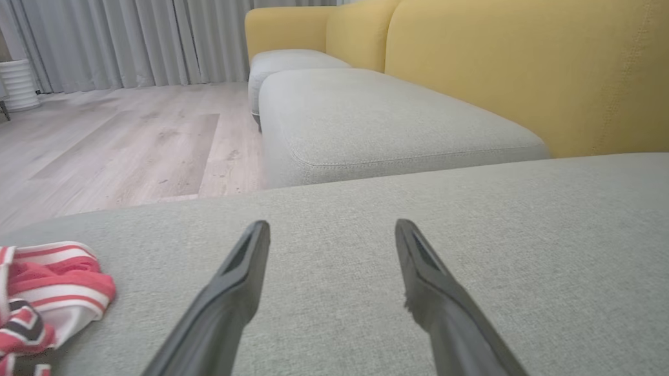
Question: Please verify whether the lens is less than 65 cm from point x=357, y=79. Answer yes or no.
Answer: No.

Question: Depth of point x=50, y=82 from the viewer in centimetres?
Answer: 300.8 cm.

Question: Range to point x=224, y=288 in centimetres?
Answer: 7.4 cm.

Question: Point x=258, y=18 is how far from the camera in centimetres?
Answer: 266.7 cm.

